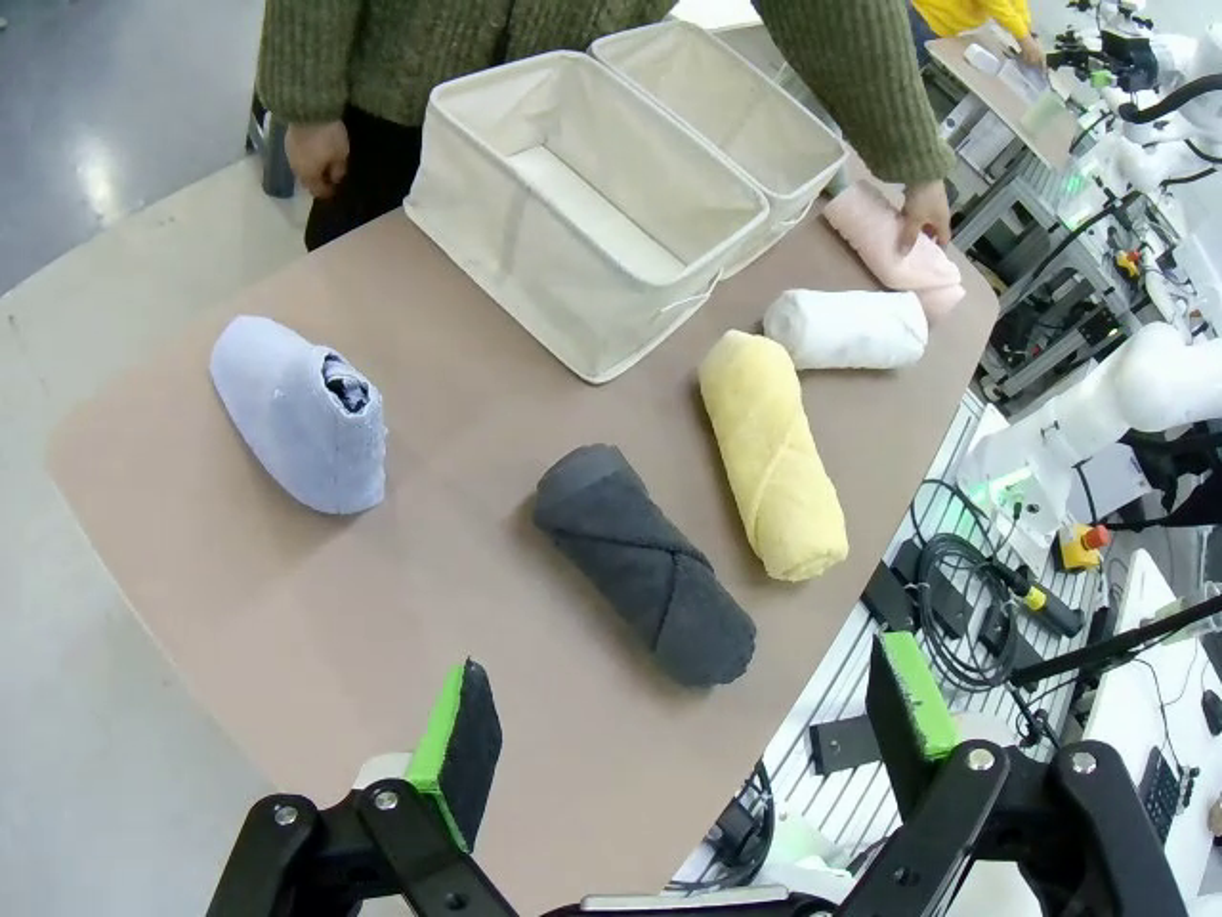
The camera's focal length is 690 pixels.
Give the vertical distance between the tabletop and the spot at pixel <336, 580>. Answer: 0.0 inches.
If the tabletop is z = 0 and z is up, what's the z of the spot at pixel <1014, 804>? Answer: 17.3 inches.
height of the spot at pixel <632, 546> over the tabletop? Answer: 2.9 inches.
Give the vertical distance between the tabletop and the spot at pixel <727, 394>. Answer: 1.9 inches.
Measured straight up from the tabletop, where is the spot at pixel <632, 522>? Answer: 3.0 inches.
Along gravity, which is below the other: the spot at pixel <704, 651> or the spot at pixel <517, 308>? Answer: The spot at pixel <517, 308>.
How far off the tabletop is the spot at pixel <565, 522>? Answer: 2.3 inches.
